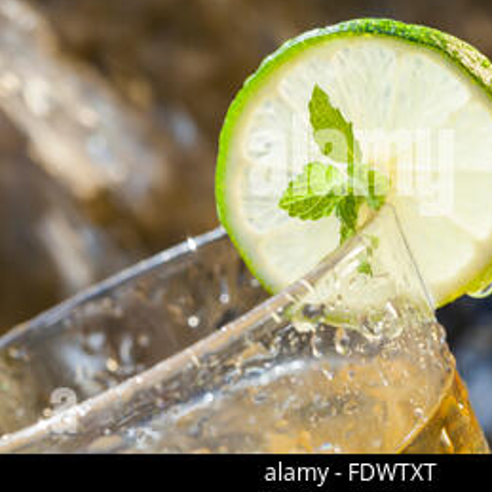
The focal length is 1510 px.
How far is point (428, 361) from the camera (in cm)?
22.4
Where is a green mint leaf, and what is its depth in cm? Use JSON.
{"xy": [331, 130], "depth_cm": 24.5}
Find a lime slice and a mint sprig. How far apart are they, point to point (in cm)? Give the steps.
Lime slice: at (399, 137), depth ≈ 24.7 cm
Mint sprig: at (333, 179), depth ≈ 24.2 cm
Difference across the image ≈ 1.3 cm
Depth difference = 24.7 - 24.2 = 0.5 cm
Distance = sqrt(difference across the image^2 + depth difference^2) = sqrt(1.3^2 + 0.5^2) = 1.4 cm
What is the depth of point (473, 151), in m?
0.25
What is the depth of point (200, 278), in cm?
25.8
